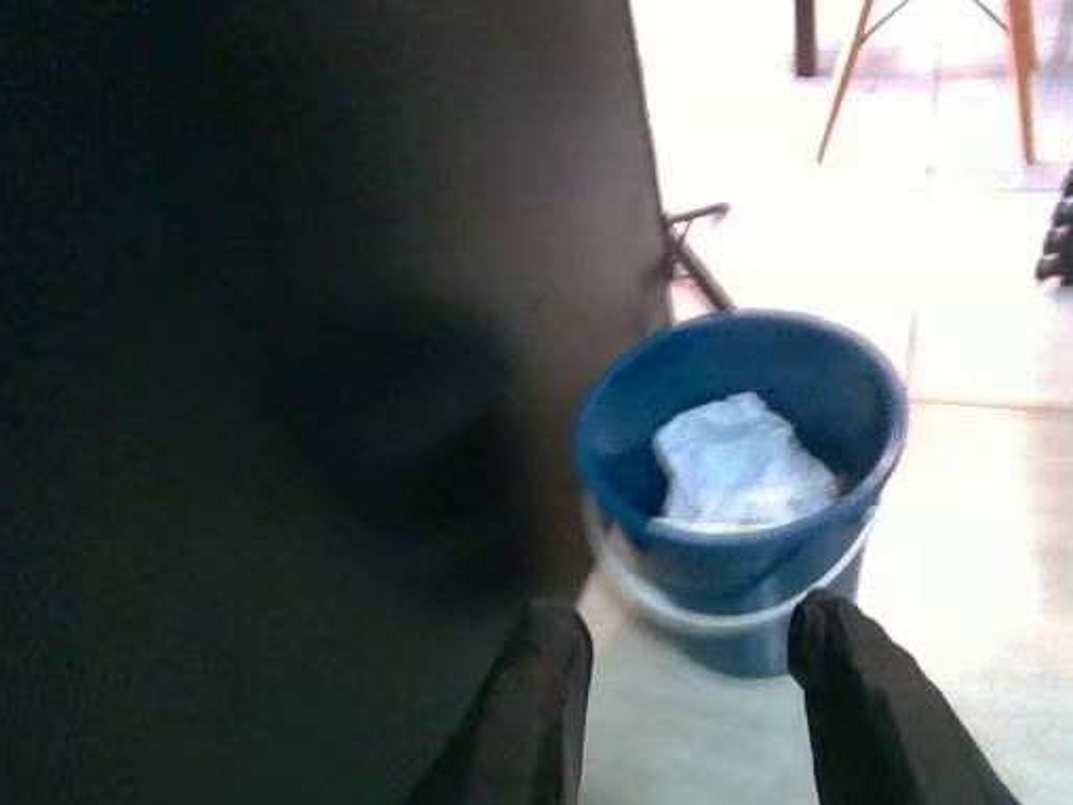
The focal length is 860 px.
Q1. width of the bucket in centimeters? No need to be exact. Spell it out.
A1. twenty-six centimetres

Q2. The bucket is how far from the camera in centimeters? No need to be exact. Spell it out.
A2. eighty-five centimetres

